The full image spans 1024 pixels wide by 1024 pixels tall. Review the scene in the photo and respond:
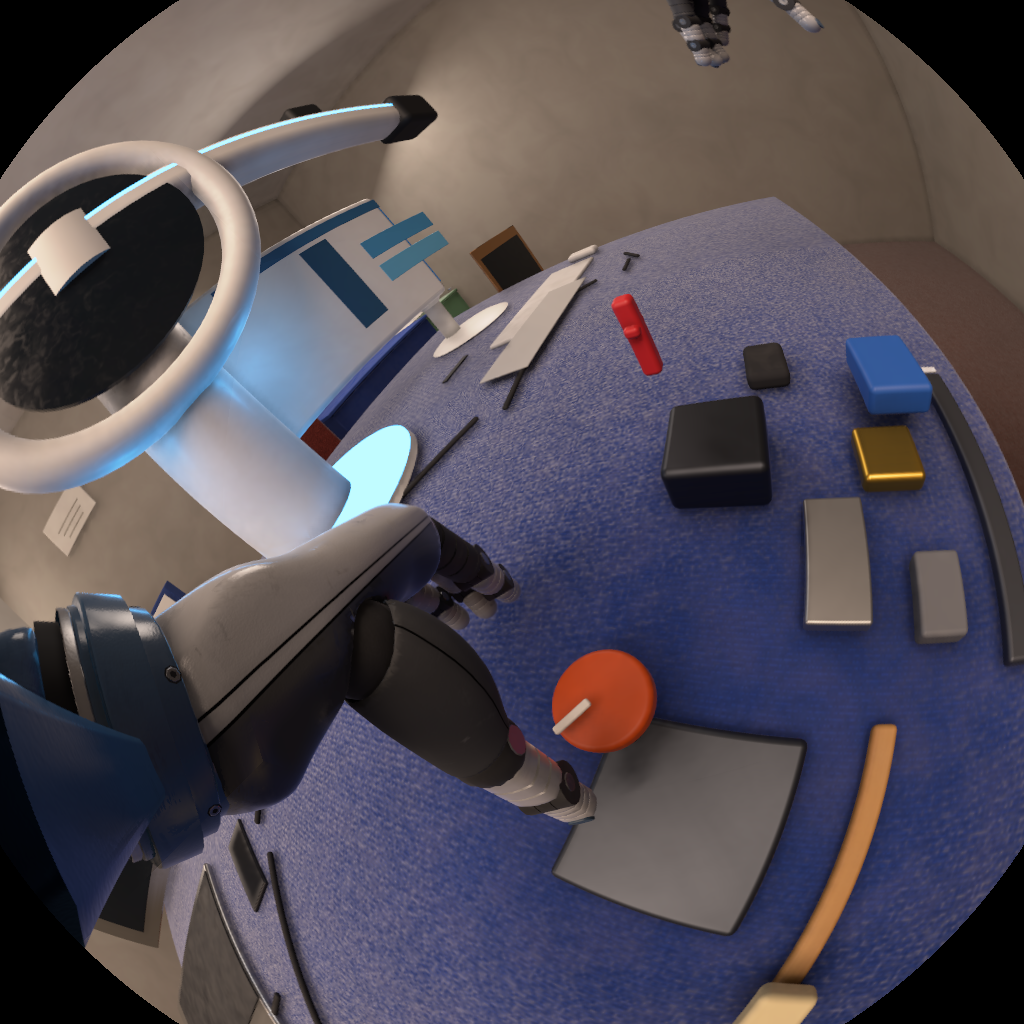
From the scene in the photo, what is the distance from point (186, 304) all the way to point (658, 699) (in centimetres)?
88.4

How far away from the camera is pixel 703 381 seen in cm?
37.6

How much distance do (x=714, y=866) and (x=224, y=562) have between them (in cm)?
370.1

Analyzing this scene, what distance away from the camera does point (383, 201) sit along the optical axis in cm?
254.9

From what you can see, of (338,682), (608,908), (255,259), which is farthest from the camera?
(255,259)

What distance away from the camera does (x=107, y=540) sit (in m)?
1.727

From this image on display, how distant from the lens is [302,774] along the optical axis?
0.064 metres

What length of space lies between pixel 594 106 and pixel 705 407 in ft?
9.872

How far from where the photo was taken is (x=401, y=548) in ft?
0.423

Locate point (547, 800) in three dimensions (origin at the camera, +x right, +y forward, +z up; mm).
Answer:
(15, 123, -123)

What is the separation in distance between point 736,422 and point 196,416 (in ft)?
2.548

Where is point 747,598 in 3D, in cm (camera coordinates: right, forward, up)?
(16.6, 21.7, -6.1)

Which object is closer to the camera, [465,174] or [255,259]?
[255,259]

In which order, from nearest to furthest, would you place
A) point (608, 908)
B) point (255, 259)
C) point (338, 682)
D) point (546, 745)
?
point (338, 682) → point (608, 908) → point (546, 745) → point (255, 259)

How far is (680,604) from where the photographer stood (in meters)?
0.247

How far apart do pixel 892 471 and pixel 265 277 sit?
3.831 ft

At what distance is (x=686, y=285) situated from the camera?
1.824 ft

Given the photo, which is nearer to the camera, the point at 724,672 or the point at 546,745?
the point at 724,672

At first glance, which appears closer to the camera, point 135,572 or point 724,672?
point 724,672

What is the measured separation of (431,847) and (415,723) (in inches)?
9.98

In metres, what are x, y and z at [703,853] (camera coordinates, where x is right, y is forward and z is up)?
(0.107, 0.122, -0.191)

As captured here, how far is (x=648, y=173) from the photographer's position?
5.713 feet

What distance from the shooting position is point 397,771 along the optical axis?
28.2 cm
